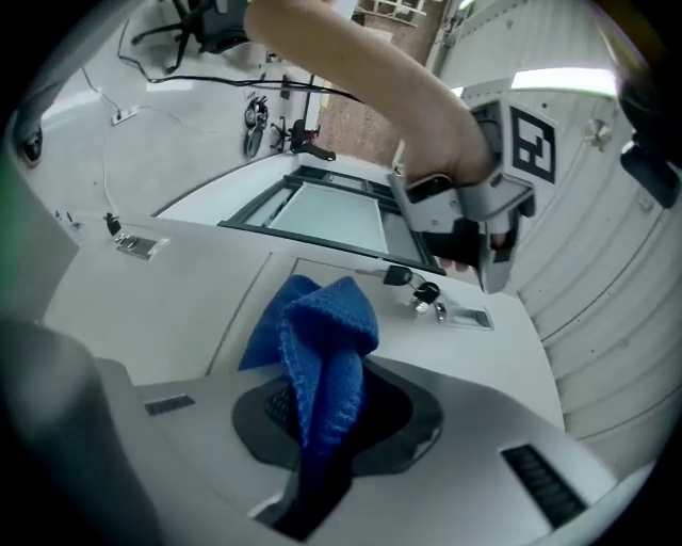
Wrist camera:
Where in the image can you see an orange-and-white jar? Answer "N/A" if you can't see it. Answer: N/A
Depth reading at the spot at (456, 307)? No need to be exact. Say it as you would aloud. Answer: eighteen centimetres
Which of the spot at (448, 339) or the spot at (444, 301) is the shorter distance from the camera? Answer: the spot at (448, 339)
